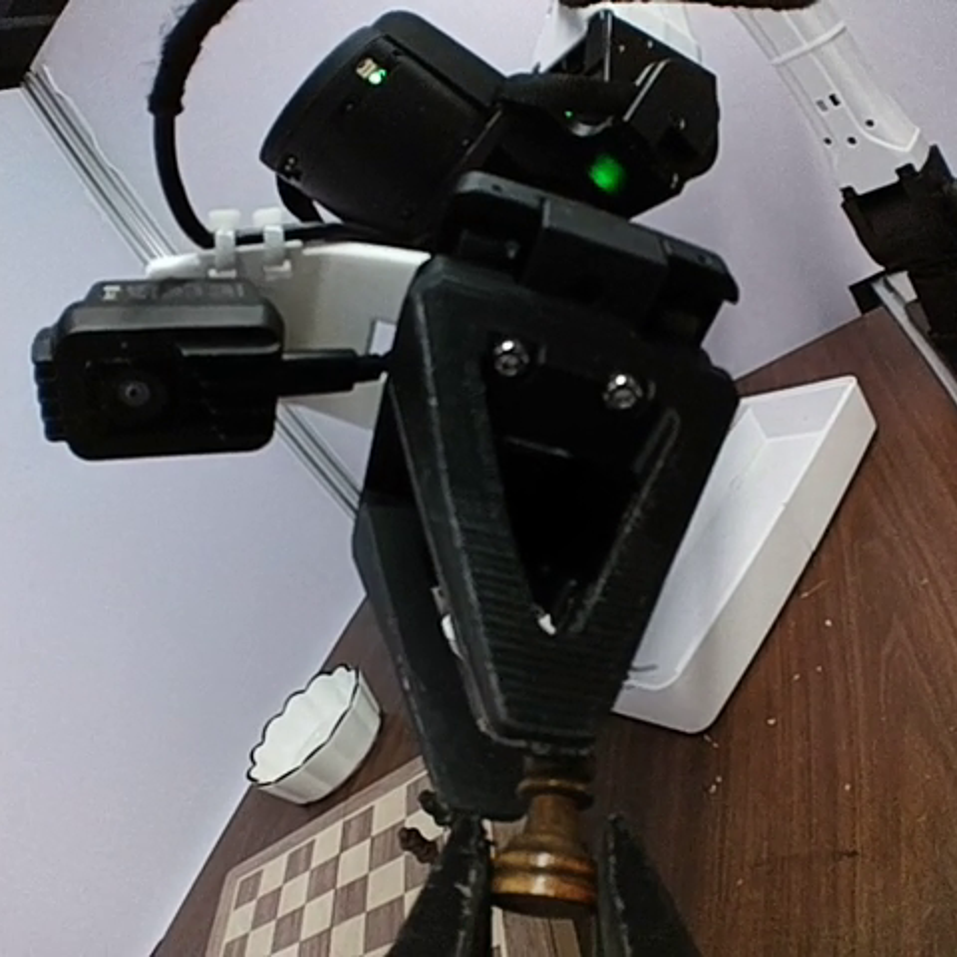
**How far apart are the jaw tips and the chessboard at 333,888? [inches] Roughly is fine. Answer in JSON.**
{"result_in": 14}

